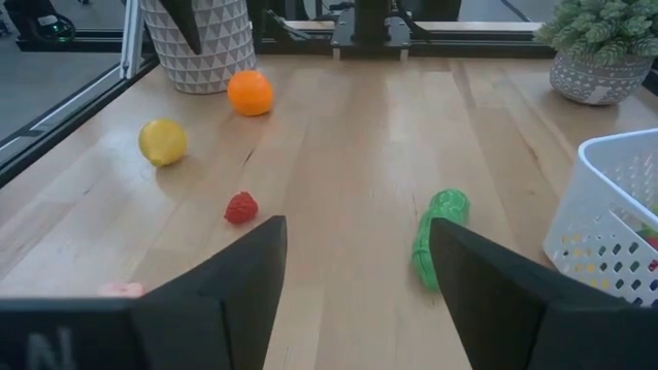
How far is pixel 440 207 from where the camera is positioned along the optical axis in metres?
0.25

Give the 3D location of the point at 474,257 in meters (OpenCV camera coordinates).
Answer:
(0.035, 0.017, 0.080)

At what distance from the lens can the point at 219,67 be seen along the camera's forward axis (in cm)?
43.9

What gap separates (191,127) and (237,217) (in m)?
0.18

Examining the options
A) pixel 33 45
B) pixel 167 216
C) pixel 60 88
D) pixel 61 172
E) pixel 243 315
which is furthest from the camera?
pixel 33 45

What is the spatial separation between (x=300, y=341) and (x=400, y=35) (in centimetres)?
49.6

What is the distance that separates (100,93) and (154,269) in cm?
35.4

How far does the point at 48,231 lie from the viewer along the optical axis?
280mm

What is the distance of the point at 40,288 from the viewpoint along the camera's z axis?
0.24 meters

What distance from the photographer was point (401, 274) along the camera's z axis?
24.1 cm

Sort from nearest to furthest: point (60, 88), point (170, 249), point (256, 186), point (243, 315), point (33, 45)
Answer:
point (243, 315) < point (170, 249) < point (256, 186) < point (60, 88) < point (33, 45)

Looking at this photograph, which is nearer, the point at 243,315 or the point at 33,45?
the point at 243,315

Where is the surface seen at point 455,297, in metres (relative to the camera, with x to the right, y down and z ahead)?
(0.034, 0.031, 0.091)

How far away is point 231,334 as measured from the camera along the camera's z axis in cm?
6.1

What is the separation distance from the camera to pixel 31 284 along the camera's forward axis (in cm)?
24.2

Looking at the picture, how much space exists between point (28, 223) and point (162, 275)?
0.15m

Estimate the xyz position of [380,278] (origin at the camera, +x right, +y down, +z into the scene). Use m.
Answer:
(0.036, 0.067, 0.239)

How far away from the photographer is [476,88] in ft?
1.48

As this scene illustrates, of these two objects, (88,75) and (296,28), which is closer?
(88,75)

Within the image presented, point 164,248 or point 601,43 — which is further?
point 601,43

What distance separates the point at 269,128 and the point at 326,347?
0.26 metres

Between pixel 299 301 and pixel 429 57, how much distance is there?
45.8 cm

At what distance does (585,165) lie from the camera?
19.0cm
